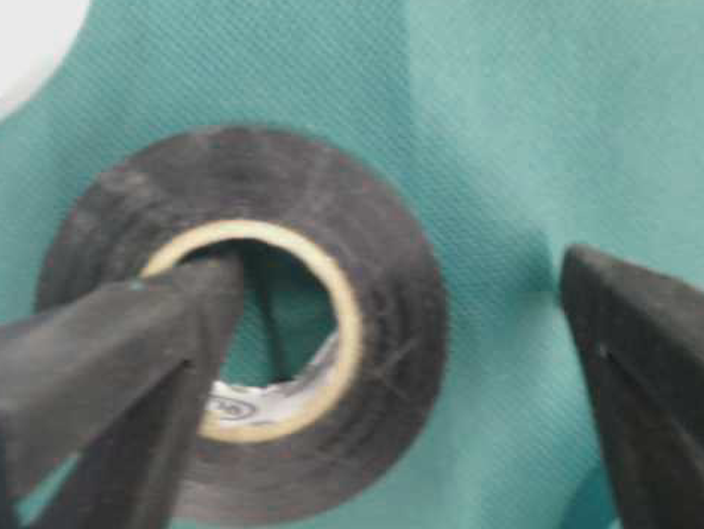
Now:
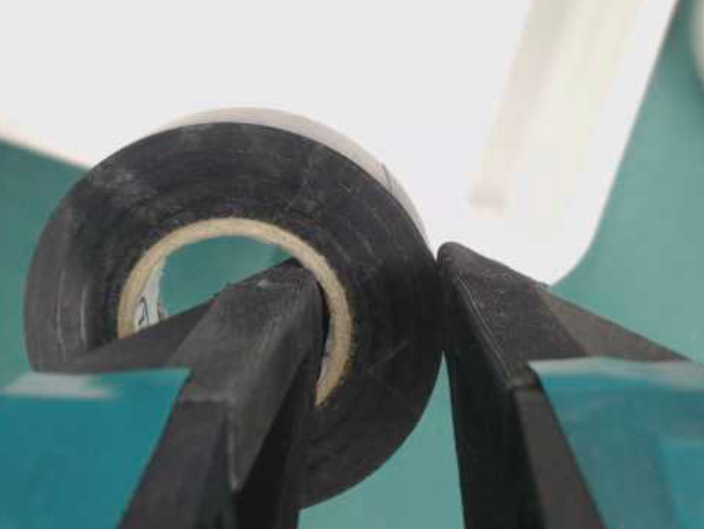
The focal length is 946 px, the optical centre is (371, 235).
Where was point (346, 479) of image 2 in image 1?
moved
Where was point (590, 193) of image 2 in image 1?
out of view
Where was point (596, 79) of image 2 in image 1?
out of view
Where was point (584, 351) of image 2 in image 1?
on the gripper
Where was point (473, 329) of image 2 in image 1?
on the gripper
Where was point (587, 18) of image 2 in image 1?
out of view
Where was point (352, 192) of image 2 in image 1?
moved
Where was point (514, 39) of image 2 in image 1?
out of view
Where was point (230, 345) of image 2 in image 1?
on the gripper
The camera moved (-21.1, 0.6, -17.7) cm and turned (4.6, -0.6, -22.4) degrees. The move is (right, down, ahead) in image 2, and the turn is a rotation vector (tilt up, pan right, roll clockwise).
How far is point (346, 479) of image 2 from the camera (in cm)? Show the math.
Same point in image 1: it moved, so can't triangulate
Depth by eye ~ 15.3 cm
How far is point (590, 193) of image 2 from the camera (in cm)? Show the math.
Same point in image 1: out of view, so can't triangulate
Depth by eye ~ 30.1 cm
